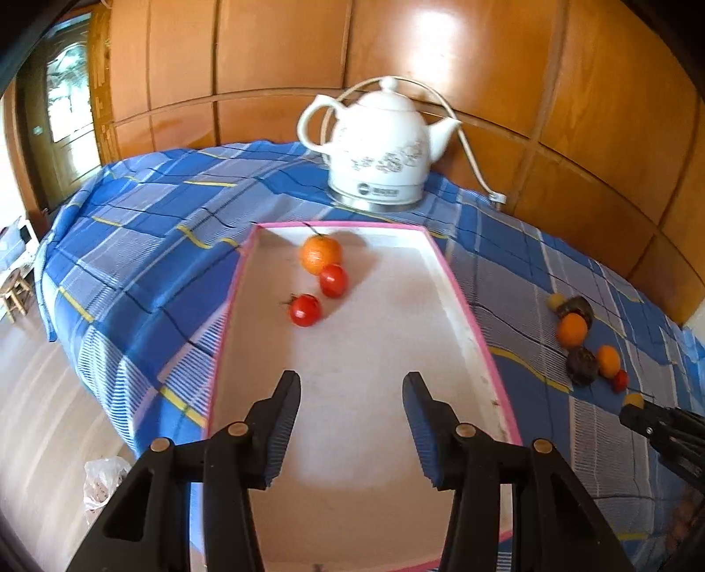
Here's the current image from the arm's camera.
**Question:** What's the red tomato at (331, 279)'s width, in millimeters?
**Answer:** Best guess: 25 millimeters.

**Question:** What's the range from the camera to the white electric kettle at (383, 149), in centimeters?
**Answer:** Maybe 30.2 centimeters.

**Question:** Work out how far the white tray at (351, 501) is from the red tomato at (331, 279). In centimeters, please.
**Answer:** I'd say 16.8 centimeters.

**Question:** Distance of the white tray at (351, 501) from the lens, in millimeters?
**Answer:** Approximately 130 millimeters.

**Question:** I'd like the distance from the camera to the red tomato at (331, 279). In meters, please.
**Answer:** 0.224 meters from the camera.

